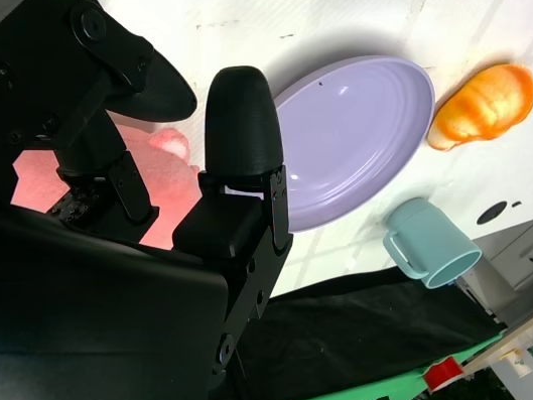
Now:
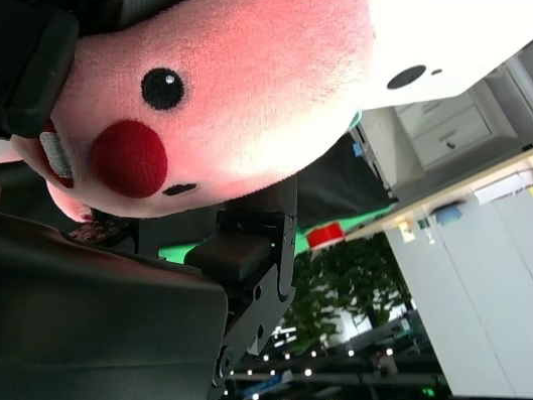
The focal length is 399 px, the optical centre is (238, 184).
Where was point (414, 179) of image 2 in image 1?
[508, 301]
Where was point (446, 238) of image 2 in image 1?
out of view
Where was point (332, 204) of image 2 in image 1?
[442, 337]
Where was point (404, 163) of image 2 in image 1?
[490, 286]
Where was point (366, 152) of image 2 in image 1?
[457, 280]
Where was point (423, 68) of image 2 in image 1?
[505, 203]
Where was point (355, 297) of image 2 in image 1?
out of view
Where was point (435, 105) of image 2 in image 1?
hidden
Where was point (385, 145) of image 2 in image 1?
hidden
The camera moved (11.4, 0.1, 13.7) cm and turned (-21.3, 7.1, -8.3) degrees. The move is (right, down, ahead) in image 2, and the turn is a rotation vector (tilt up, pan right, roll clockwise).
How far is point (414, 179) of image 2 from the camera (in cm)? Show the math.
Same point in image 1: (508, 301)
Lens distortion: small
Corrected for the turn = (508, 301) rotated by (21.3, -7.1, 8.3) degrees = (423, 177)
Disparity in x = 423 - 414 = 9 px, too small to triangulate
Estimated depth: about 205.1 cm
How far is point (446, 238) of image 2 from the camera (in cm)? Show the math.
Same point in image 1: out of view, so can't triangulate
Estimated depth: about 220.2 cm
